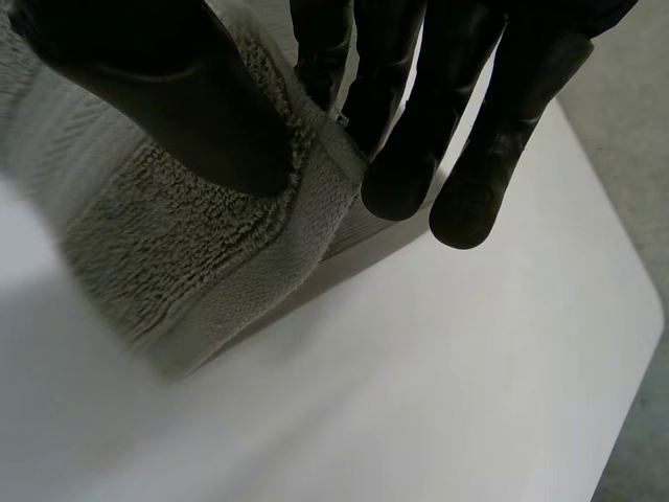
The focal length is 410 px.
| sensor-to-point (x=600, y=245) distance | 510mm. |
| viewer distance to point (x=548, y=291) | 397mm. |
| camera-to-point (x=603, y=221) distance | 540mm. |
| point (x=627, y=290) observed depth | 517mm. |
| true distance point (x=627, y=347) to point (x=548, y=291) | 162mm. |
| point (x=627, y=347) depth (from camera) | 465mm. |
